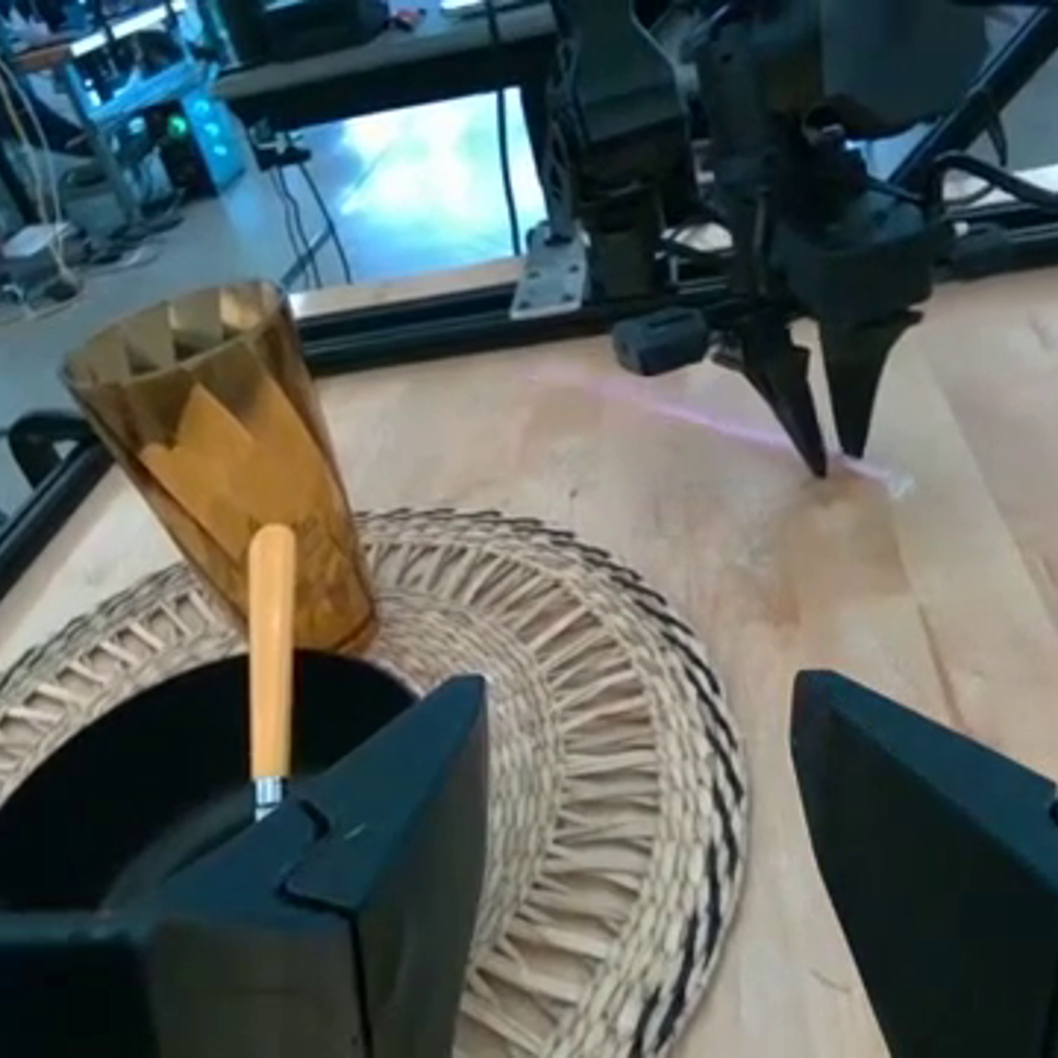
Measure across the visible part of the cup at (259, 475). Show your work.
Physical size ≈ 7.2 cm
Opposite edges: (154, 507), (334, 453)
Apparent size = √((334 - 154)² + (507 - 453)²) = 188 px
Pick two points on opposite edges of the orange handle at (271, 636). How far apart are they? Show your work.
Physical size ≈ 9.4 cm
Opposite edges: (271, 524), (271, 777)
Apparent size = 777 - 524 = 253 px
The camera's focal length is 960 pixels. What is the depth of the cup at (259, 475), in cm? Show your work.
Distance from the camera = focal length · physical size / apparent size = 960 · 7.2 / 188 = 36.8 cm
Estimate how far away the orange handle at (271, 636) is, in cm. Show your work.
Distance from the camera = focal length · physical size / apparent size = 960 · 9.4 / 253 = 35.7 cm
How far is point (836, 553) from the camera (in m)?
0.426
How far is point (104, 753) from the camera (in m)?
0.337
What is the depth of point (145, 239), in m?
4.457
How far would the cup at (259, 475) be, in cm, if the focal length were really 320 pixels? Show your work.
Distance from the camera = focal length · physical size / apparent size = 320 · 7.2 / 188 = 12.3 cm
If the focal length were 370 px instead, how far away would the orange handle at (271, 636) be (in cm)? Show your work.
Distance from the camera = focal length · physical size / apparent size = 370 · 9.4 / 253 = 13.7 cm
